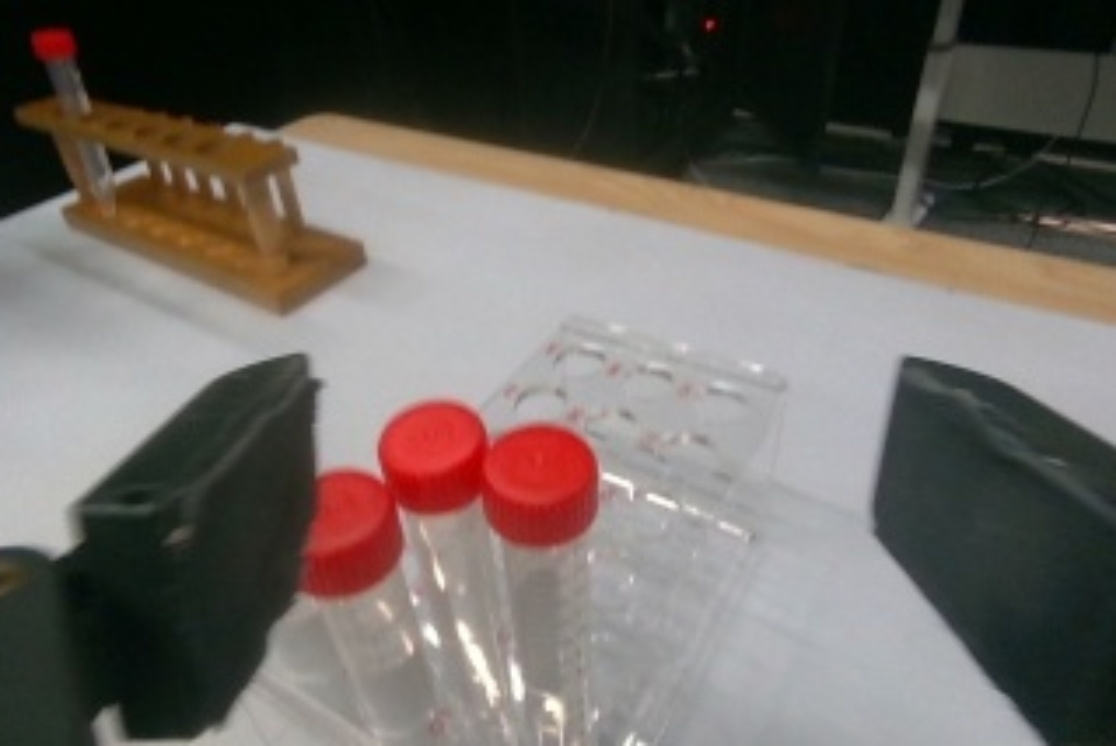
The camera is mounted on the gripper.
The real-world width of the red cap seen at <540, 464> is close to 0.02 m.
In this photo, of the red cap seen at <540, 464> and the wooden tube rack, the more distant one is the wooden tube rack.
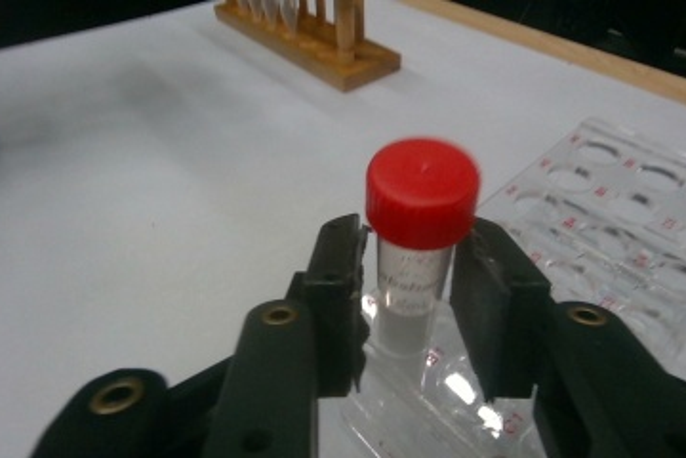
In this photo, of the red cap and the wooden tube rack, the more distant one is the wooden tube rack.
